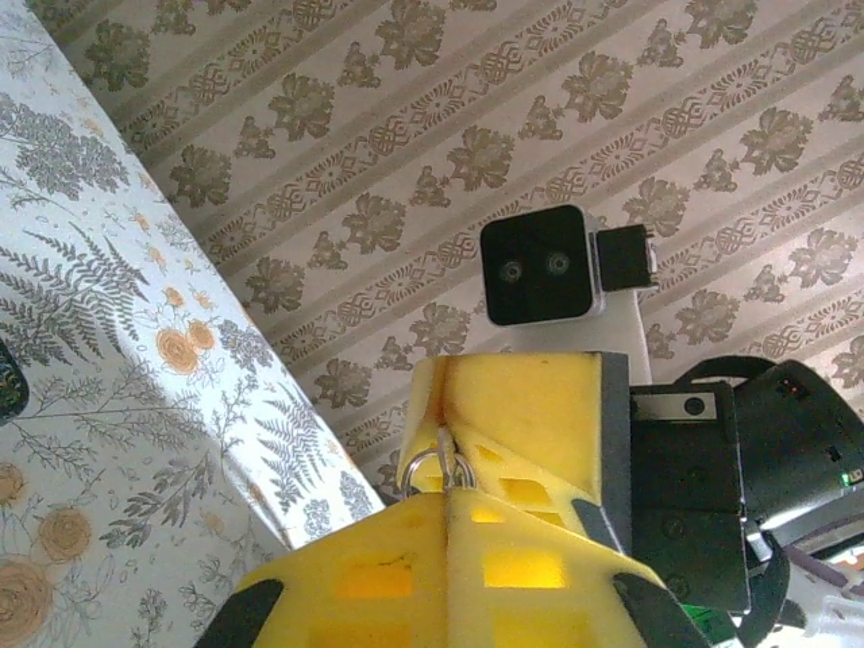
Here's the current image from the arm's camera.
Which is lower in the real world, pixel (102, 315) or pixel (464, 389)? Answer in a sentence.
The one that's lower is pixel (102, 315).

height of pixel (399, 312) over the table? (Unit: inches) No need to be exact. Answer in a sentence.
Measured up from the table, pixel (399, 312) is at 5 in.

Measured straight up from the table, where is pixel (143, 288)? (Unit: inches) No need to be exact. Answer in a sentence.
Pixel (143, 288) is 0 in above the table.

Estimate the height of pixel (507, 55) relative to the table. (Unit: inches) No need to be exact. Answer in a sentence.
Pixel (507, 55) is 14 in above the table.

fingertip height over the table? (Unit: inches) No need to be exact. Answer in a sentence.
The tool tip's height over the table is 9 in.

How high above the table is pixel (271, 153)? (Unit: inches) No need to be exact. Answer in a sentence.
Pixel (271, 153) is 4 in above the table.

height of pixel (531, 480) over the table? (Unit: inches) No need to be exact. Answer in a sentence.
Relative to the table, the height of pixel (531, 480) is 10 in.

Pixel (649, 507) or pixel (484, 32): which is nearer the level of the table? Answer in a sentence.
Of pixel (649, 507) and pixel (484, 32), pixel (649, 507) is lower.

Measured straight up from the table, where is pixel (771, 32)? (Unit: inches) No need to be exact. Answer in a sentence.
Measured up from the table, pixel (771, 32) is at 23 in.

